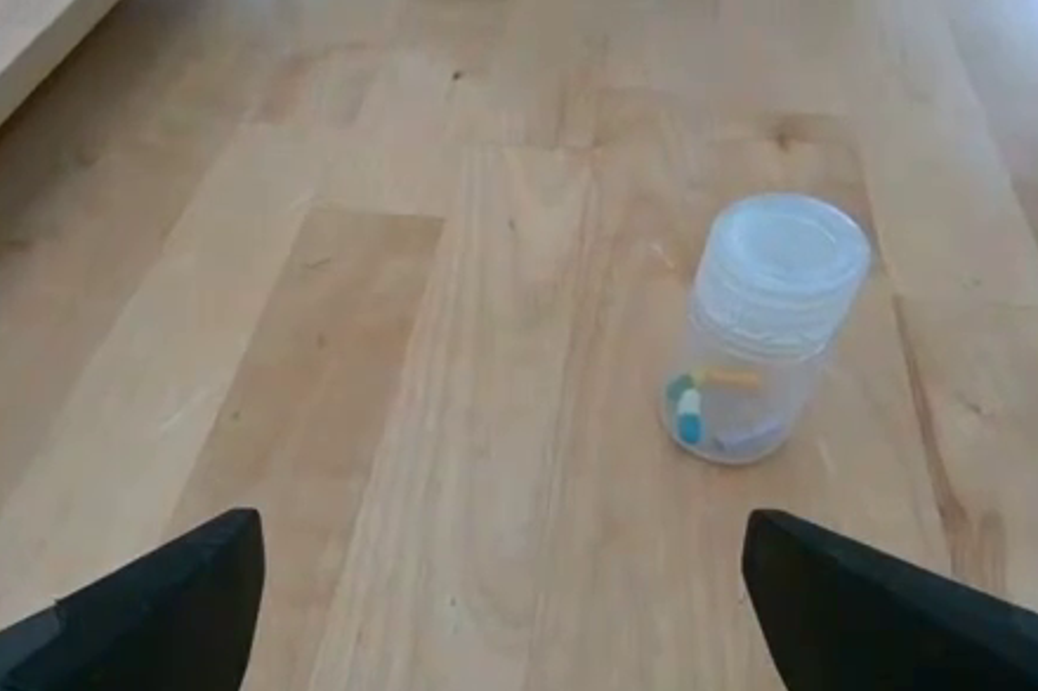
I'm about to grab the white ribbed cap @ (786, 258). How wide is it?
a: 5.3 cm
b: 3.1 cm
b
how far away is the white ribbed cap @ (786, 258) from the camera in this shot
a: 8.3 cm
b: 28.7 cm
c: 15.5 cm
c
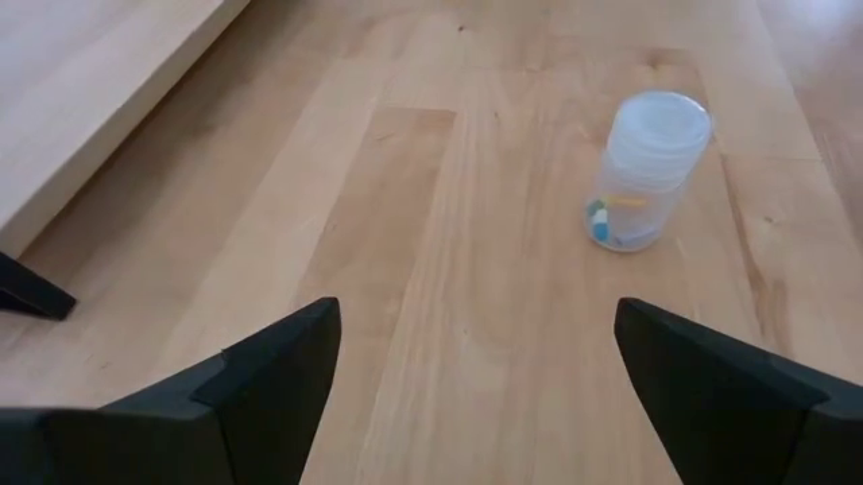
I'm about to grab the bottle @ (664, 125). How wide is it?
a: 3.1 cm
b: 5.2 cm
a
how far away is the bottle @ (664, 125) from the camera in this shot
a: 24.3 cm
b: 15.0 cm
b
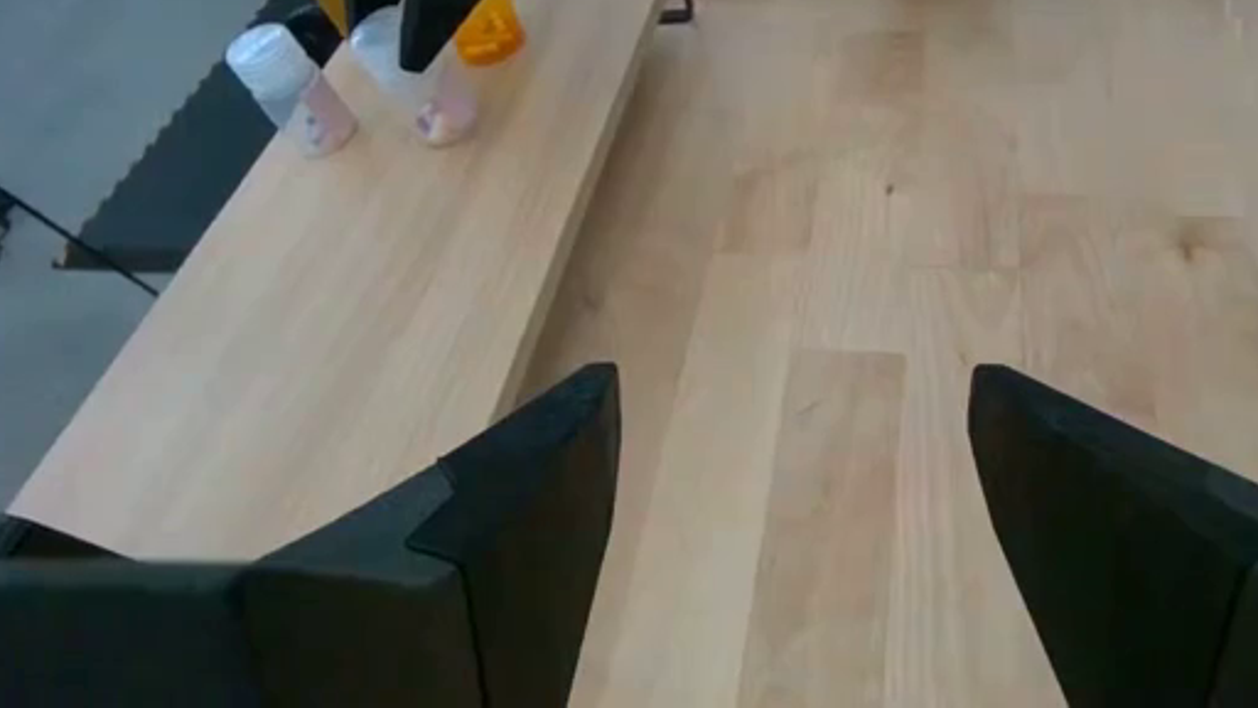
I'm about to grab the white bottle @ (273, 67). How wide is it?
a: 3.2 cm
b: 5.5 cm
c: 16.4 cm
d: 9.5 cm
a
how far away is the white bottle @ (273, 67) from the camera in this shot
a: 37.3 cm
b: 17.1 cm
a
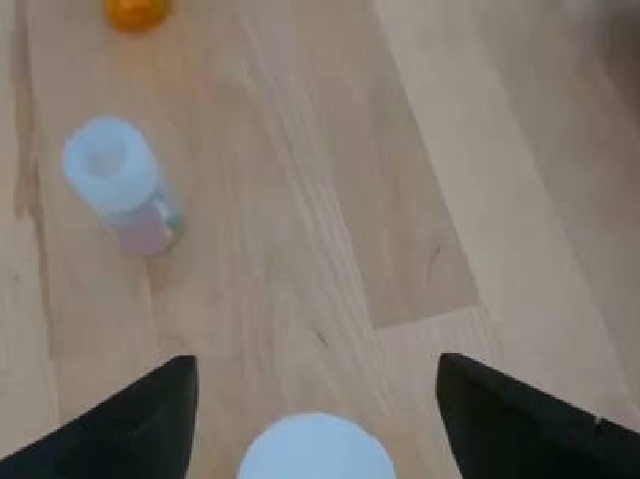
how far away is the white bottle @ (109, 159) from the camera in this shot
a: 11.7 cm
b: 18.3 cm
b
